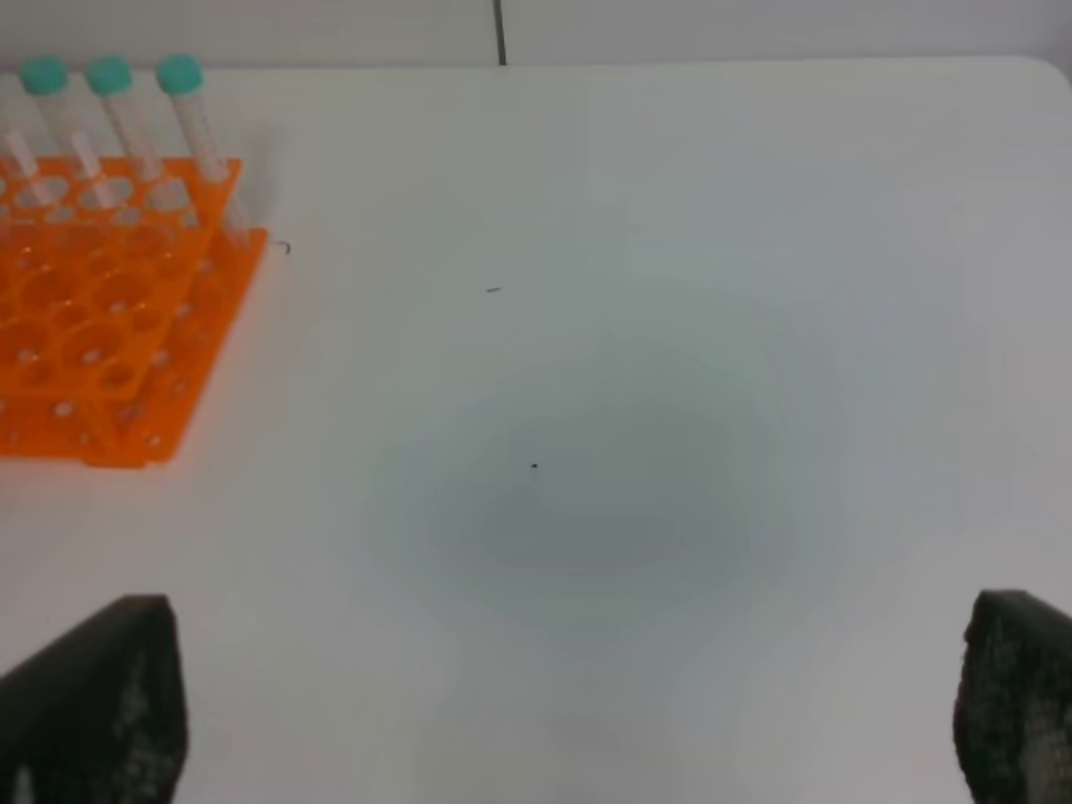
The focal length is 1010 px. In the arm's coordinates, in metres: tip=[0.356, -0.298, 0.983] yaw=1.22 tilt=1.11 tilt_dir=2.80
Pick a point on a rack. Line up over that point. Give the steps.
Rack: pixel (103, 319)
Spot straight below the gripper: below the image
Offset right in the image ≈ -0.211 m
Offset up in the image ≈ 0.292 m
Image right, in the arm's axes = (cos(yaw), sin(yaw)) = (cos(1.22), sin(1.22)) = (0.344, 0.939)
Image up, in the arm's axes = (-sin(yaw), cos(yaw)) = (-0.939, 0.344)
Move = offset right * image right + offset up * image up = -0.211 * (0.344, 0.939) + 0.292 * (-0.939, 0.344) = (-0.347, -0.098) m
Target = tip + move = (0.356, -0.298) + (-0.347, -0.098) = (0.009, -0.396) m
Distance to move = sqrt((-0.347)^2 + (-0.098)^2) = 0.361 m
Lined up before moving (within 0.02 m)? 0.361 >= 0.02, so no
